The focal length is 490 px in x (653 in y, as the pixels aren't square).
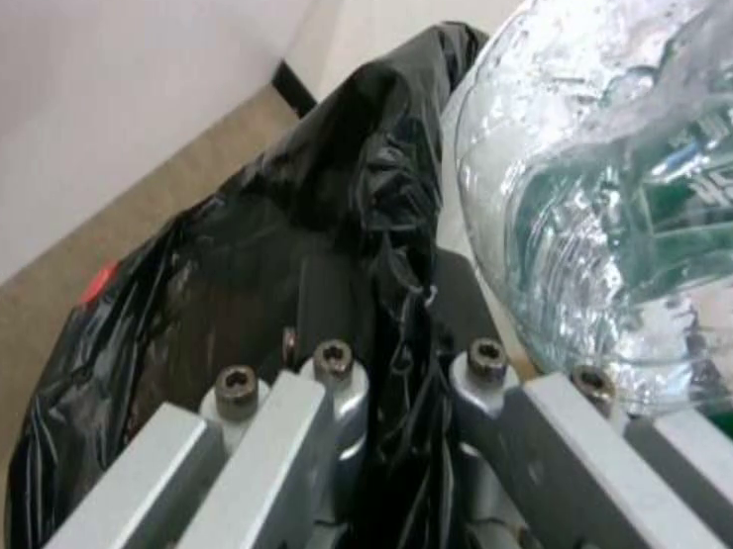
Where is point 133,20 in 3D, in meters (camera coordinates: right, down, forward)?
(-0.216, -0.176, 0.416)

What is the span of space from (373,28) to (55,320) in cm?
71.4

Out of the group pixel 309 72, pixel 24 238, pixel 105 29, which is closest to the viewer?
pixel 105 29

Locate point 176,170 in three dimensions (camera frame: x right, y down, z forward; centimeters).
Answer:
(-29.9, -12.2, 72.4)

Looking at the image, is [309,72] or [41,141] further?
[309,72]

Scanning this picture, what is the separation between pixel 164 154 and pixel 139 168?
0.062 meters

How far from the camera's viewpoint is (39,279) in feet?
1.708

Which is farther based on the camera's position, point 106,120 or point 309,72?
point 309,72

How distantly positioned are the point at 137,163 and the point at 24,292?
0.191 metres

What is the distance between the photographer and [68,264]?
54.9cm

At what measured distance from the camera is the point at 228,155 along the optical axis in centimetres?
81.8

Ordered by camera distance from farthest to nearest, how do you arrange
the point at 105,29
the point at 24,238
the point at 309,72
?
the point at 309,72 > the point at 24,238 > the point at 105,29

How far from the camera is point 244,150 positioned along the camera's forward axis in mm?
861

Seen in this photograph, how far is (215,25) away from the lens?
59.0cm

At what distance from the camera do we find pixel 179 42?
528 millimetres

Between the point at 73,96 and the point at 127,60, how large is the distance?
0.065 m

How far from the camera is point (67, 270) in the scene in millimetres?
544

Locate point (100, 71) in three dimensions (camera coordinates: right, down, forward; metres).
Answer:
(-0.250, -0.142, 0.421)

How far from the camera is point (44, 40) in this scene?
0.330 m

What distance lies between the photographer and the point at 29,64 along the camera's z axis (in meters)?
0.331

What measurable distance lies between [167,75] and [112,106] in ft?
0.301

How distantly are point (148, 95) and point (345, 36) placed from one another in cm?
53.7

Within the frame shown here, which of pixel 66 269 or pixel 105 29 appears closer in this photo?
pixel 105 29
